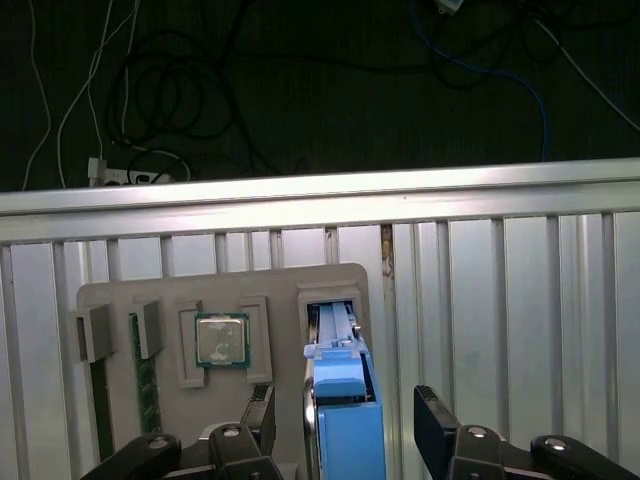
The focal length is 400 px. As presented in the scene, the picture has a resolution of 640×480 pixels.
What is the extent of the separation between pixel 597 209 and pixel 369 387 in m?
0.244

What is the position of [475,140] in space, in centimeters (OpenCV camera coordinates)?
(43.8, -29.5, 111.0)

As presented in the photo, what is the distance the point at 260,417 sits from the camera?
0.118 meters

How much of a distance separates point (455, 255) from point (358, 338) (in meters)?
0.143

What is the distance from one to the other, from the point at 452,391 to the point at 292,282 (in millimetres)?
143

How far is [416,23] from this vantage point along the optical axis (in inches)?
43.14

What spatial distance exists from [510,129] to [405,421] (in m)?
1.051

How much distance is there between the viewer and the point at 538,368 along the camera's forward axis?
0.944 feet

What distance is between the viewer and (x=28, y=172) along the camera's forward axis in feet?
3.729

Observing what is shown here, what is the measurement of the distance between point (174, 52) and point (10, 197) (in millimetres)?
992

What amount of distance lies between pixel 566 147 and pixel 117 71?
129.8cm

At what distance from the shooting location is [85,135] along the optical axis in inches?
44.46

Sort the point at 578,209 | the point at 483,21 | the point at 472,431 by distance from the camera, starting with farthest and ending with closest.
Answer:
the point at 483,21, the point at 578,209, the point at 472,431

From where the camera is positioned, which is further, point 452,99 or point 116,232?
point 452,99

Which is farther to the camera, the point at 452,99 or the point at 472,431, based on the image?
the point at 452,99

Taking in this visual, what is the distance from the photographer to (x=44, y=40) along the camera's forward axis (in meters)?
1.126

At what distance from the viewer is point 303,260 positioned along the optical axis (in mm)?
285

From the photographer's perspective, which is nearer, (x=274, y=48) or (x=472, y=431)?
(x=472, y=431)

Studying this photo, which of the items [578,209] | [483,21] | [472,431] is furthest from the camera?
[483,21]

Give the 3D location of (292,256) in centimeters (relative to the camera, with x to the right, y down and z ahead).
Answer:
(-2.0, 0.8, 28.5)

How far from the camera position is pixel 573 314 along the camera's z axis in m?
0.286

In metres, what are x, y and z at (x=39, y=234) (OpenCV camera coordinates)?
(-0.205, -0.008, 0.285)

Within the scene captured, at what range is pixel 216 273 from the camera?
0.280 m
